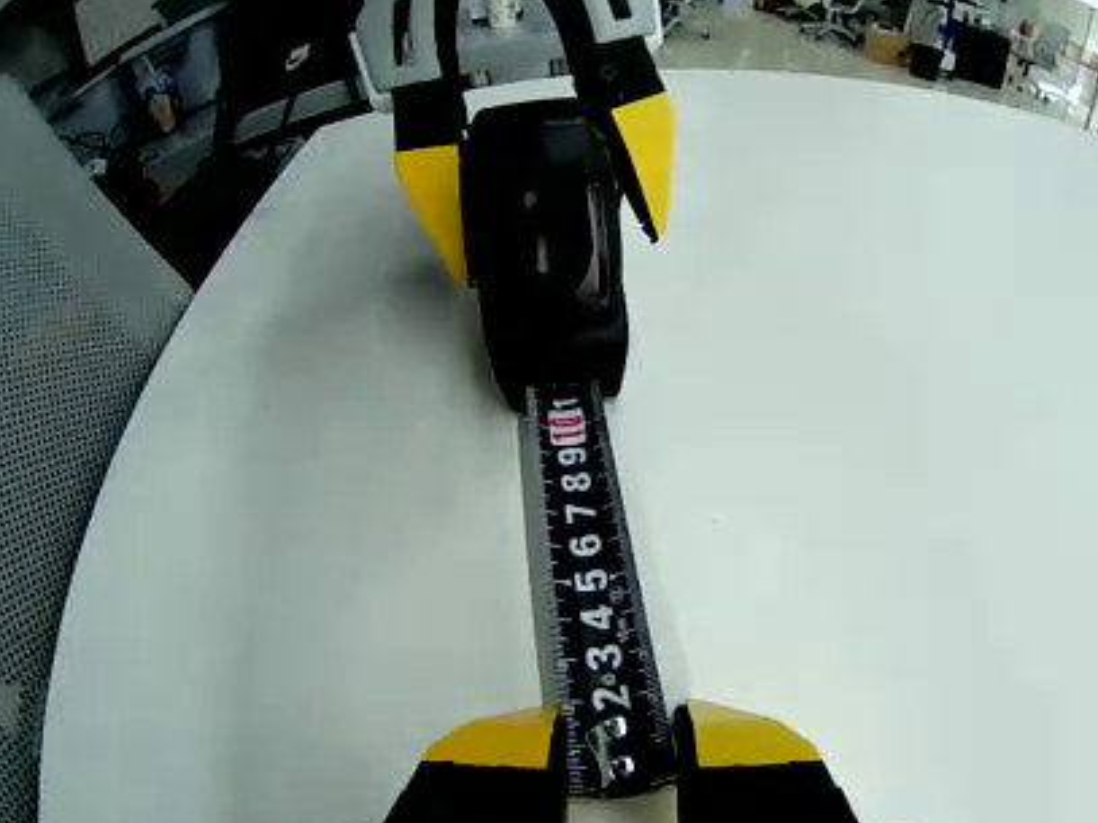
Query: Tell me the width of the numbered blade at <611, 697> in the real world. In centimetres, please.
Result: Just about 2.3 centimetres.
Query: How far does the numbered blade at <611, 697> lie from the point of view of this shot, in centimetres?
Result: Around 11.3 centimetres.
